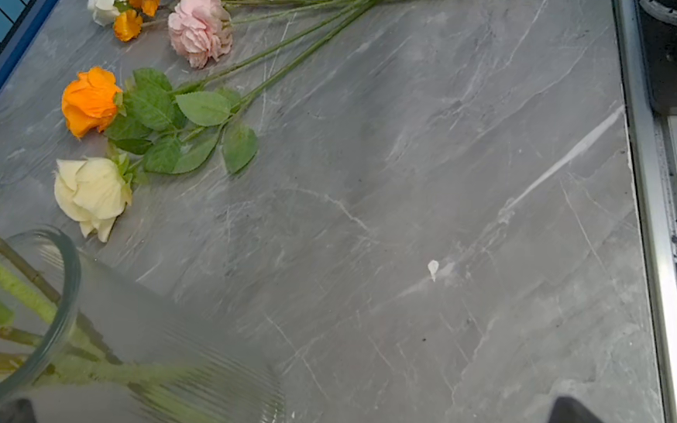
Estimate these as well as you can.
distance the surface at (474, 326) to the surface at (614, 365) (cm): 8
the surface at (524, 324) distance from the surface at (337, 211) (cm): 15
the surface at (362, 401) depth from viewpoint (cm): 35
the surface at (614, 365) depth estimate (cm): 32
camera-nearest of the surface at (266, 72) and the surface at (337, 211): surface at (337, 211)
